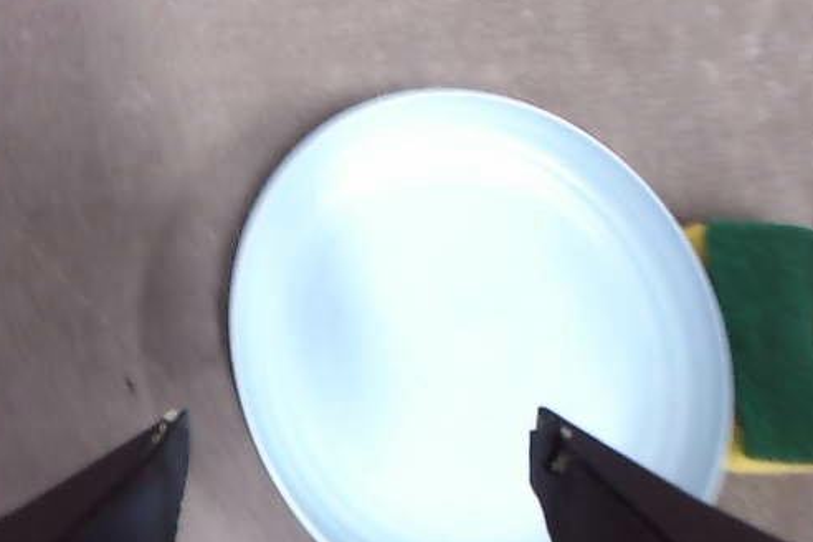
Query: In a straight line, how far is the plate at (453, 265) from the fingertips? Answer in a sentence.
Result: The distance separating the plate from the fingertips is 187mm.
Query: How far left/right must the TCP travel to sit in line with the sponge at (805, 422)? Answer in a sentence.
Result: Centering the tool tip on the sponge calls for a sideways translation of 184mm right.
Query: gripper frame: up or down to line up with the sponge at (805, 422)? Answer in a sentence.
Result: For pointing at the sponge at (805, 422), the required vertical shift in the gripper frame is down.
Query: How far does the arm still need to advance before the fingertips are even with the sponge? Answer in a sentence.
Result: The fingertips would draw level with the sponge after a forward move of 158mm.
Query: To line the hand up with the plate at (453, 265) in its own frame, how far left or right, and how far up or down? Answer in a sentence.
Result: The alignment correction needed for the plate at (453, 265) in gripper coordinates is 39mm right and 30mm down.
